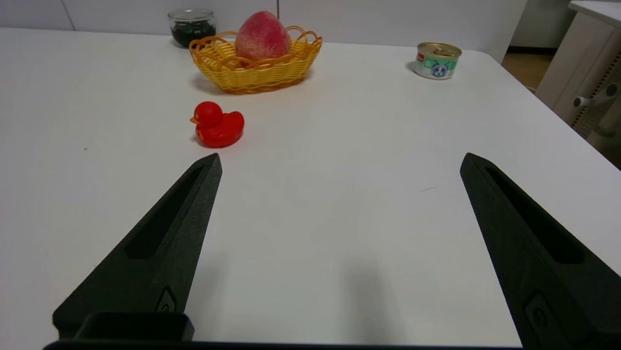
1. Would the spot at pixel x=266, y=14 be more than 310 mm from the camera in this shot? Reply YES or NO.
YES
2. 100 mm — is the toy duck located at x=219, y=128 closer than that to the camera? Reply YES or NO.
NO
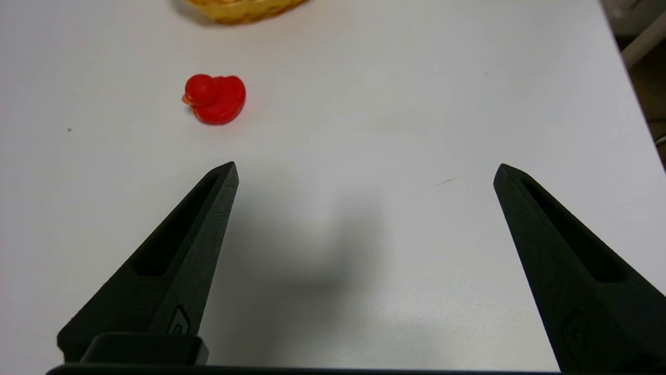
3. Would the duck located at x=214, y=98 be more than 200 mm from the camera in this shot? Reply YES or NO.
YES
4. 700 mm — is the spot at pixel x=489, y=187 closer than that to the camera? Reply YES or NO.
YES
